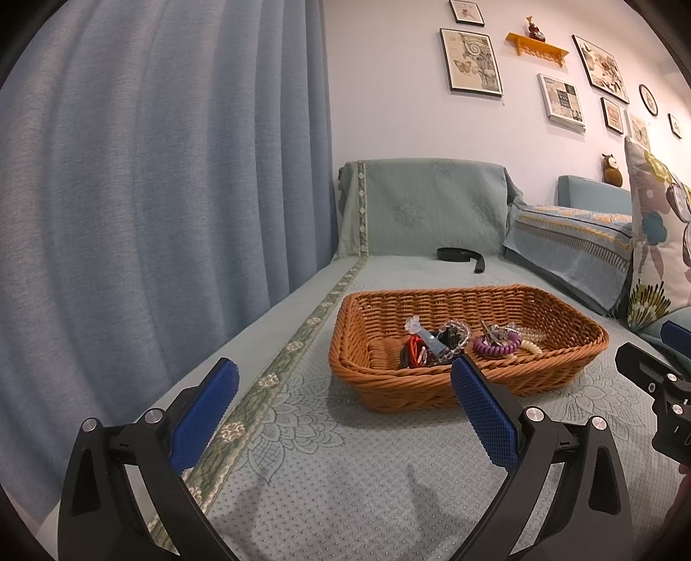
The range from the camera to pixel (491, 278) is 64 cm.
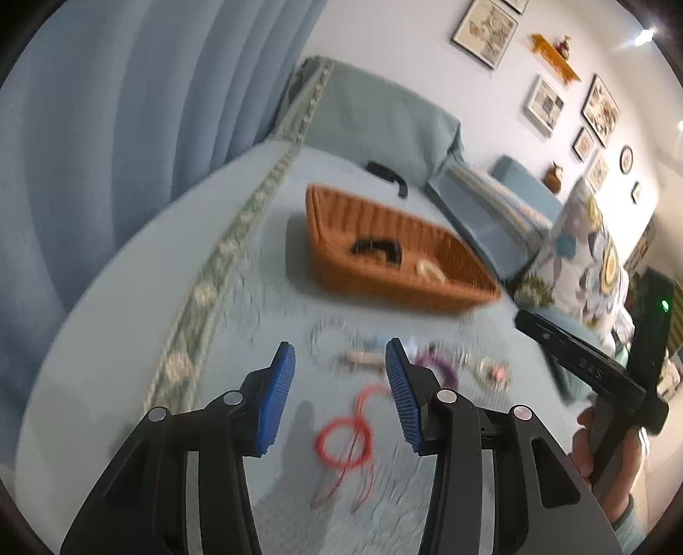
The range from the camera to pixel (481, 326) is 37 cm.
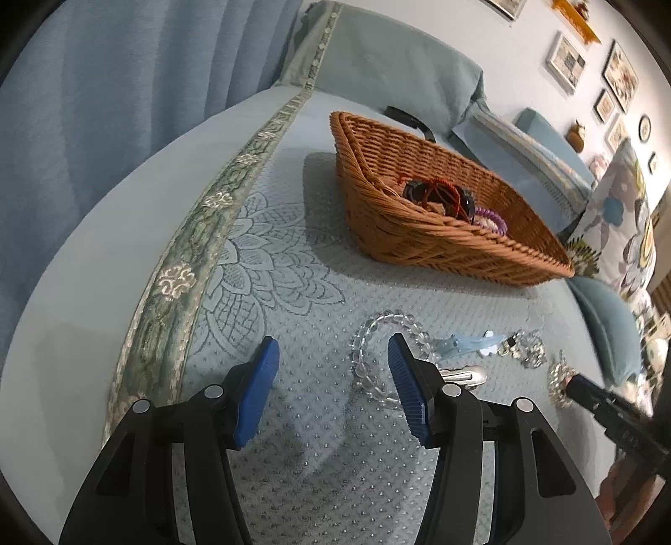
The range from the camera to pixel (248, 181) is 22 cm.
